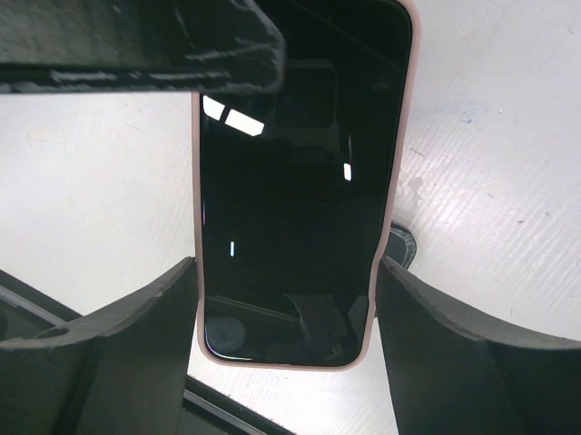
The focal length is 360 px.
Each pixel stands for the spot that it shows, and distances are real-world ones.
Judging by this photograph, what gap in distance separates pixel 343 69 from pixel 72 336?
10.7 cm

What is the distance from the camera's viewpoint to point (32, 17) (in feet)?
0.209

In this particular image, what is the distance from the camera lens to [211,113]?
0.124m

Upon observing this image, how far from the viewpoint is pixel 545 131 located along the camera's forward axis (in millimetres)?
222

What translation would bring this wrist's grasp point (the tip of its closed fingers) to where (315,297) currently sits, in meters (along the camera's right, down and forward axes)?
(0.011, 0.013, -0.003)

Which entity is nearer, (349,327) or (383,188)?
(383,188)

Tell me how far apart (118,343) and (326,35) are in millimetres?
106

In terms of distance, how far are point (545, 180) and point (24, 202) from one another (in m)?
0.409

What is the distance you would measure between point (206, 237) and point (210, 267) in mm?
12

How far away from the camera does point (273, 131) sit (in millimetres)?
125

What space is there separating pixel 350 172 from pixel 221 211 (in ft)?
0.166

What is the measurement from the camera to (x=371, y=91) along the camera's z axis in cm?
12.1

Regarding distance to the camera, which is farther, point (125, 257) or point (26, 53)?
point (125, 257)

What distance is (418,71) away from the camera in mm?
226

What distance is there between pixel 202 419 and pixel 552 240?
0.332 metres

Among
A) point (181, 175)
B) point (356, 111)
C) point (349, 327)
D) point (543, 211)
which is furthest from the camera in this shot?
point (181, 175)

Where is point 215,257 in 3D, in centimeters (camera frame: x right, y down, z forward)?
(-3.0, 1.4, 14.0)

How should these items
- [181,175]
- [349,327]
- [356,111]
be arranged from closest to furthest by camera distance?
1. [356,111]
2. [349,327]
3. [181,175]

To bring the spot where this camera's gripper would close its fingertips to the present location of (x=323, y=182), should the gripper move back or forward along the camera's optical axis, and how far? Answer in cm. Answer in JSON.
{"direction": "back", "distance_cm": 1.9}

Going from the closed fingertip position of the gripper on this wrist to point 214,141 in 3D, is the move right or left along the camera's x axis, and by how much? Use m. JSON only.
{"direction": "left", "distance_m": 0.026}

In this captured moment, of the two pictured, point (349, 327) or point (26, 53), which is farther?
point (349, 327)

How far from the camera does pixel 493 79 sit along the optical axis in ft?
0.720

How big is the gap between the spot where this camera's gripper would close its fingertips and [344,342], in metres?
0.043

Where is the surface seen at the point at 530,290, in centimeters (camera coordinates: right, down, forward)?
(17.1, 4.9, 25.1)

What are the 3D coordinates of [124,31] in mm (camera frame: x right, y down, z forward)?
(-33, -38, 69)

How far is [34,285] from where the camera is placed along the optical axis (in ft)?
1.092

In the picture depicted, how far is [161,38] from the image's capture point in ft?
0.235
